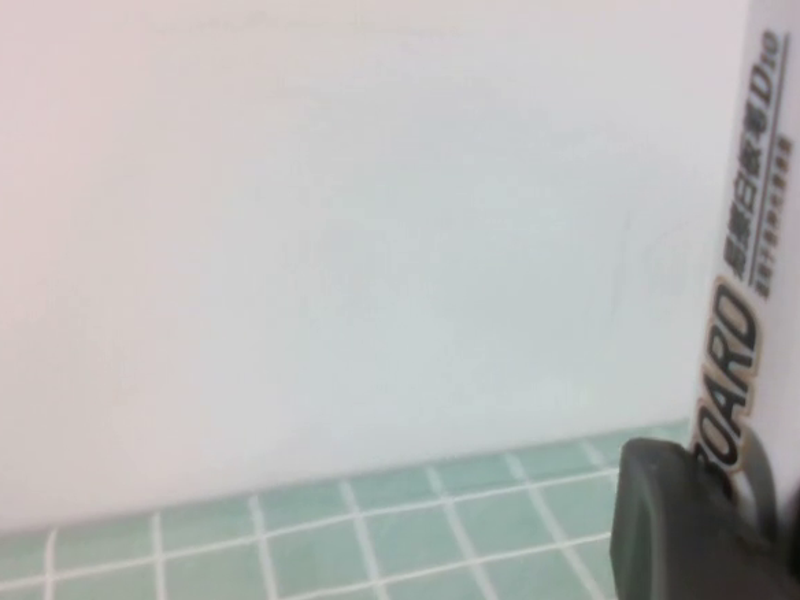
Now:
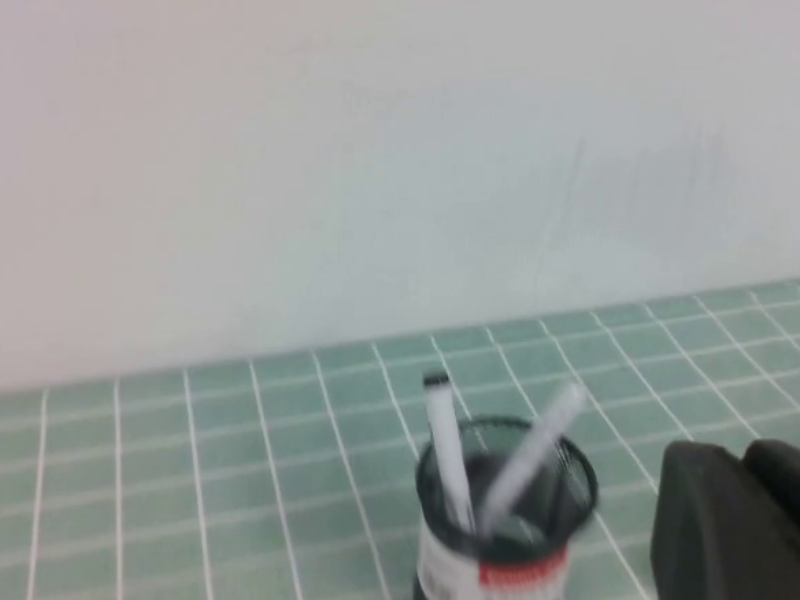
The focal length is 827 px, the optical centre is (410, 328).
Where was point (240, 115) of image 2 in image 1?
[113, 120]
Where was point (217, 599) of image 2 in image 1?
out of view
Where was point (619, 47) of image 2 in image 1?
[694, 29]
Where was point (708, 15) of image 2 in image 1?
out of view
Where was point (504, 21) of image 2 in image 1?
out of view
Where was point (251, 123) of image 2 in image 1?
[133, 134]
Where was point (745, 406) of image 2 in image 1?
out of view
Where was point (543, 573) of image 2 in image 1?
out of view
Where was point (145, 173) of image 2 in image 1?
out of view
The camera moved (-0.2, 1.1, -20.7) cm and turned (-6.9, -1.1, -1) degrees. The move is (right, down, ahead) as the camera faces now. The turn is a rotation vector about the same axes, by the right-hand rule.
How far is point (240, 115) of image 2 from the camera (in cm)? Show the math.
In image 1: (113, 120)
Lens distortion: small
With the camera's turn undone = (113, 120) rotated by (6.9, 1.1, 1) degrees = (124, 7)
Disparity in x = 124 - 240 = -116 px
Pixels from centre = 124 - 410 = -286 px
Depth = (focal length * move right - pixels from centre * move ahead) / disparity = (827 * (-0.2) - (-286) * (-20.7)) / (-116) = (-165.4 - 5920.2) / (-116) = -6085.6 / (-116) = 52.5 cm
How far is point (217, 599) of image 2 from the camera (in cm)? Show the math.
In image 1: out of view, so can't triangulate
Estimated depth ~ 46.8 cm
